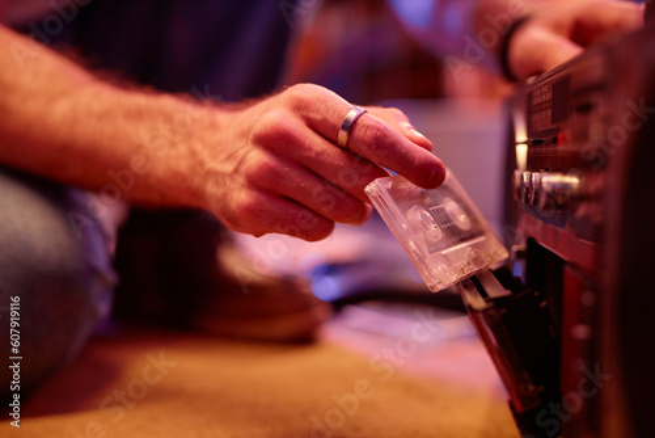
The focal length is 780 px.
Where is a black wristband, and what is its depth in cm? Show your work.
Pixel: (507, 47)
Endpoints: (505, 76), (515, 20)
Apparent size = √((515 - 505)² + (76 - 20)²) = 57 px
Actual size ≈ 4.2 cm
Depth = focal length · actual size / apparent size = 780 · 4.2 / 57 = 57.5 cm
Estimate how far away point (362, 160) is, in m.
0.386
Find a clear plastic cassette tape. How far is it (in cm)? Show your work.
Pixel: (436, 228)
Endpoints: (375, 180), (487, 266)
Apparent size = √((487 - 375)² + (266 - 180)²) = 141 px
Actual size ≈ 7.0 cm
Depth = focal length · actual size / apparent size = 780 · 7.0 / 141 = 38.7 cm
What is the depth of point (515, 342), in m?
0.374
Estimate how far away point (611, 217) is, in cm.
30.0
